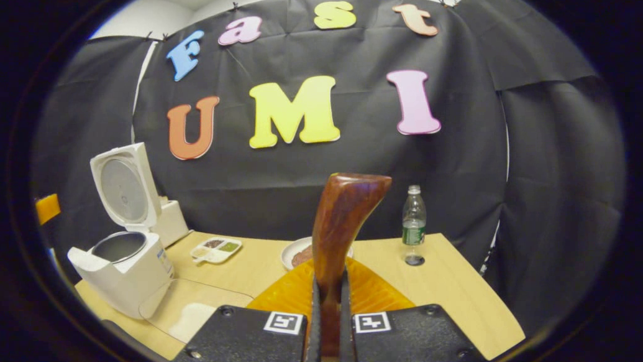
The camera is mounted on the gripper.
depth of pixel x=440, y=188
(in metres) 0.674 m
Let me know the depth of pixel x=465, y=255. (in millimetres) 710 mm
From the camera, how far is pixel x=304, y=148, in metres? 0.722 m
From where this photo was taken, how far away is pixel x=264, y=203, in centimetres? 75.9 cm
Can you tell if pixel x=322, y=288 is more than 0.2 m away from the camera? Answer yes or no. no
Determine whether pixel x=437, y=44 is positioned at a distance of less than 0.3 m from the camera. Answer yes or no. no
